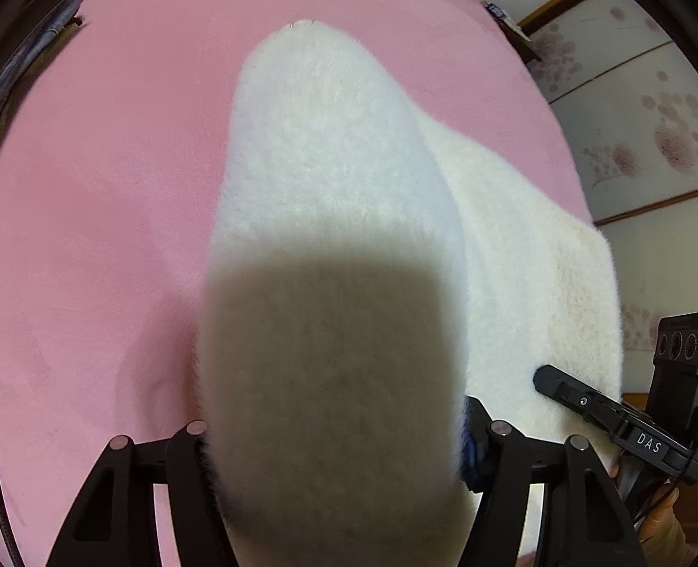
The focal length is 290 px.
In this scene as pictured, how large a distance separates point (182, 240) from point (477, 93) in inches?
16.05

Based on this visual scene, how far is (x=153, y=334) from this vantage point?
0.121 meters

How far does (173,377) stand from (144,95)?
0.647ft

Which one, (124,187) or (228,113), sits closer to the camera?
(124,187)

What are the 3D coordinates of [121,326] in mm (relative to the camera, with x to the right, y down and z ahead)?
(-117, 20, 113)

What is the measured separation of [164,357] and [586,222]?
0.646 meters

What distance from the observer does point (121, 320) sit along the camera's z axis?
0.373ft

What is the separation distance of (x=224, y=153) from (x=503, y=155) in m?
0.311

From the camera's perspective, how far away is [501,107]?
33.6 cm

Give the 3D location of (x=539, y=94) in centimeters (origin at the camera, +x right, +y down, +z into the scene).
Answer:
(47.2, -47.8, 48.2)

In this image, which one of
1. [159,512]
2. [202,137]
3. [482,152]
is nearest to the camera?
[159,512]

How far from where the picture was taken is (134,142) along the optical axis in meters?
0.131

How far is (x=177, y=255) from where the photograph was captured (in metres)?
0.134

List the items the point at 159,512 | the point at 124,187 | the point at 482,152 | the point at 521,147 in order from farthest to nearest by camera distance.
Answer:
the point at 521,147, the point at 482,152, the point at 124,187, the point at 159,512

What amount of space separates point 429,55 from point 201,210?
14.34 inches

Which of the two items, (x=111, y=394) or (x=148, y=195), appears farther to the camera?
(x=148, y=195)

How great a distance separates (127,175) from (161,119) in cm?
4.8

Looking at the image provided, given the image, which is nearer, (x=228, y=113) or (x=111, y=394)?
(x=111, y=394)

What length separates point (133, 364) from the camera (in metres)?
0.112

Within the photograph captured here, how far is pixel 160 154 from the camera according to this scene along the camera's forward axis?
138 mm

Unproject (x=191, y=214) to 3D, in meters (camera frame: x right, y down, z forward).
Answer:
(-0.088, -0.040, 0.141)

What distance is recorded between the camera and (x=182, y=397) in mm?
121

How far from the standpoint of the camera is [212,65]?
16.5 centimetres
